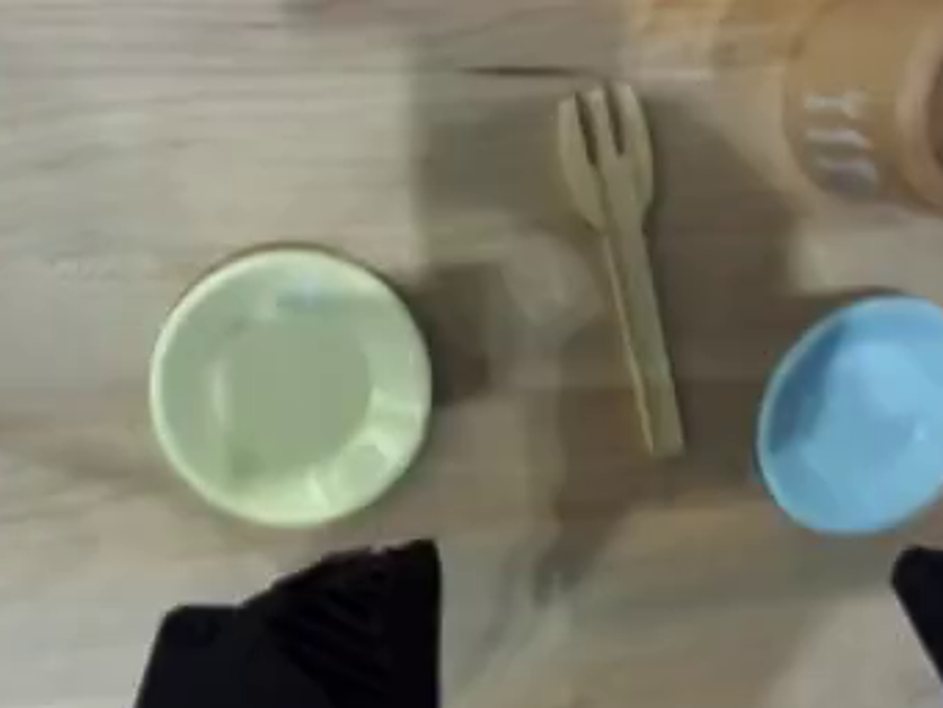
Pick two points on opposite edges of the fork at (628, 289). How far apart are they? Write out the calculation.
True size ≈ 11.3 cm
Endpoints: (594, 86), (656, 455)
Size in pixels = √((656 - 594)² + (455 - 86)²) = 374 px
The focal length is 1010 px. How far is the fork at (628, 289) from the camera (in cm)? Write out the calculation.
Distance from the camera = focal length × true size / size in pixels = 1010 × 11.3 / 374 = 30.5 cm
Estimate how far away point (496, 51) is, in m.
0.272
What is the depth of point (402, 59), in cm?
26.9
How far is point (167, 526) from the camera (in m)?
0.305
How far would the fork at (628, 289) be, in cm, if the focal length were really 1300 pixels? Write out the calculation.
Distance from the camera = focal length × true size / size in pixels = 1300 × 11.3 / 374 = 39.3 cm
